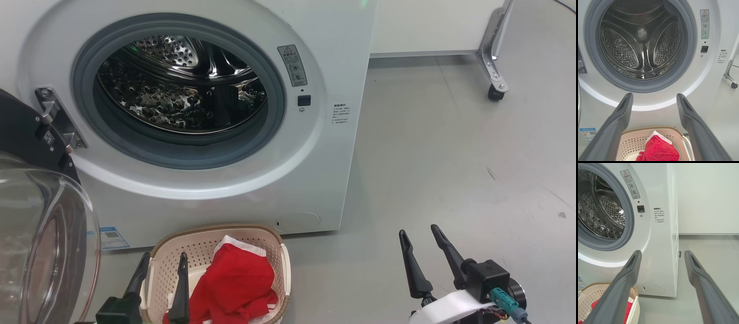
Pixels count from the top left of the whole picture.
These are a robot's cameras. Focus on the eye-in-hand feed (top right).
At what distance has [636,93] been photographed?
0.41 metres

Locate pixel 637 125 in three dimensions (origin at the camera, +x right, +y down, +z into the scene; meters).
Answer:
(-0.093, 0.196, 0.460)

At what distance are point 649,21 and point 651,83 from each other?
15.16 inches

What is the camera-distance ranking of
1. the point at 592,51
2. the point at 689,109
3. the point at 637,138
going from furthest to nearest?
1. the point at 637,138
2. the point at 592,51
3. the point at 689,109

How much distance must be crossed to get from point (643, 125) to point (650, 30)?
0.51 metres

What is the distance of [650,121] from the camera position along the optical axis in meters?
0.46

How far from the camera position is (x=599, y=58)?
0.33 metres

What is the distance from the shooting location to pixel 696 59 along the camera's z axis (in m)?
0.38

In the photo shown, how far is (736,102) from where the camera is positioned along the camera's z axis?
86.4 centimetres

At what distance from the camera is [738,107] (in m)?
0.81

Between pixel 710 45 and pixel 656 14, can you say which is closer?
pixel 710 45

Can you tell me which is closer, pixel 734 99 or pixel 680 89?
pixel 680 89

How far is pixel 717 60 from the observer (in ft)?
1.21

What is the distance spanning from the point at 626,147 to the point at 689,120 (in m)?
0.47

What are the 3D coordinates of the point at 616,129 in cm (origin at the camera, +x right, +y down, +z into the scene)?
(-2.8, 3.2, 6.9)

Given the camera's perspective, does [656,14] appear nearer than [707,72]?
No

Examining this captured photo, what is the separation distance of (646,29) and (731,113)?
30.87 inches

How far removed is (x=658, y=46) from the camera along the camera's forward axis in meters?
0.68

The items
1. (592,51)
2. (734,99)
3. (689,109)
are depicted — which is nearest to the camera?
(689,109)

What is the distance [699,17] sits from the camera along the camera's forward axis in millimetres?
315

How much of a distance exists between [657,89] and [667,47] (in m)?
0.36

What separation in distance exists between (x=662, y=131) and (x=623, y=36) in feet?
1.86

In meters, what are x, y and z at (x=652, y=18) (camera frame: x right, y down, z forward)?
(-0.032, -0.325, 0.591)
